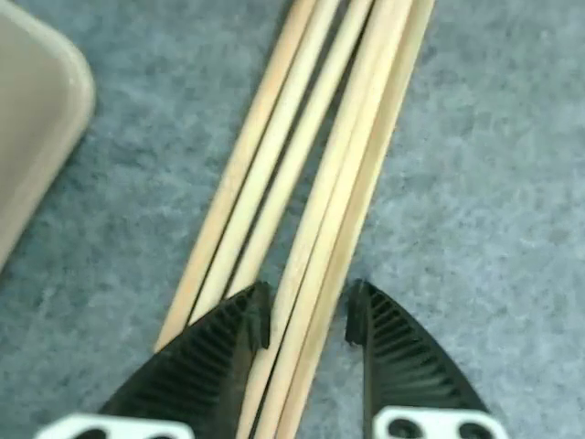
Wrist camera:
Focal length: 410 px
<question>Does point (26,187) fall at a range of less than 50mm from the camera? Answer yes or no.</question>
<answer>No</answer>
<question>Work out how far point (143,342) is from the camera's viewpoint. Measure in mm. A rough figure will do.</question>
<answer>123</answer>
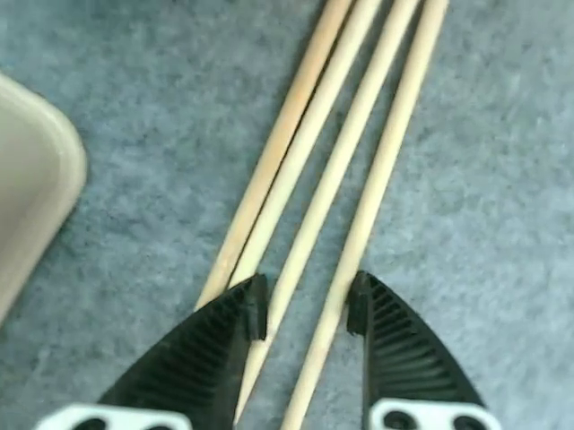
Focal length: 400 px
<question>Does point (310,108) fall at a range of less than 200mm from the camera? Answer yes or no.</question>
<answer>Yes</answer>
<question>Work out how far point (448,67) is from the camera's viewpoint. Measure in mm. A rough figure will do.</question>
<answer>116</answer>
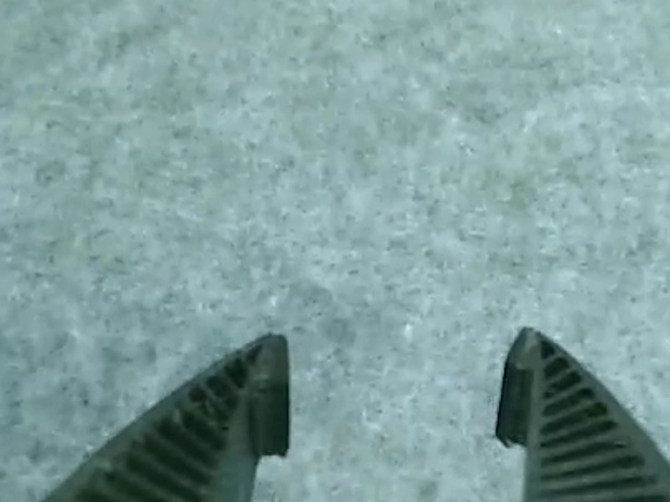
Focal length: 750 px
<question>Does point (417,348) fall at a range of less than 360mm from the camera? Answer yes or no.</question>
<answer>Yes</answer>
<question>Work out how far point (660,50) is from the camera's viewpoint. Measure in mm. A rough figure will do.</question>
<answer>180</answer>
